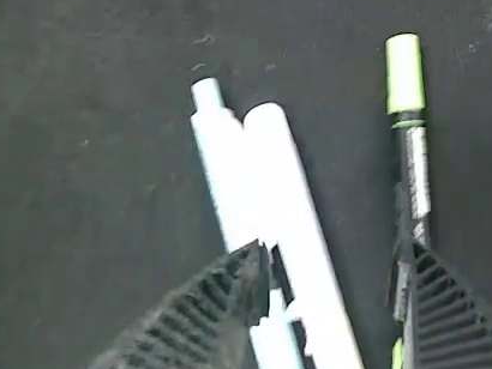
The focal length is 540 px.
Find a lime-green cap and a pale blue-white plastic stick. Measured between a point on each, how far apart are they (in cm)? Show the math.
Lime-green cap: at (402, 48), depth ≈ 18.4 cm
Pale blue-white plastic stick: at (228, 162), depth ≈ 17.9 cm
Difference across the image ≈ 7.0 cm
Depth difference = 18.4 - 17.9 = 0.5 cm
Straight-line distance = sqrt(difference across the image^2 + depth difference^2) = sqrt(7.0^2 + 0.5^2) = 7.0 cm
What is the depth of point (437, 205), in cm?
18.7
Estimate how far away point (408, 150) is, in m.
0.182
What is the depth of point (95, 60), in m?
0.187
